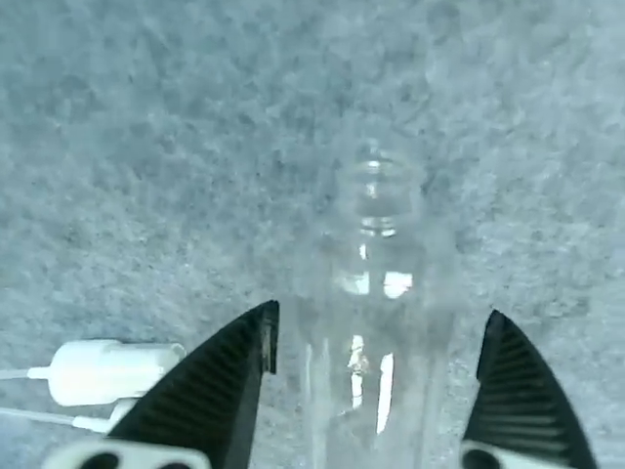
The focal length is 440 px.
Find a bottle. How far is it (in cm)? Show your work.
Position in the image: (376, 315)
Edge pixels: (300, 302), (456, 302)
Apparent size = 456 - 300 = 156 px
Physical size ~ 5.0 cm
Distance = focal length * physical size / apparent size = 440 * 5.0 / 156 = 14.1 cm
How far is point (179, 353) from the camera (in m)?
0.158
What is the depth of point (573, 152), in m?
0.109
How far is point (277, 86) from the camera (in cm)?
10.9
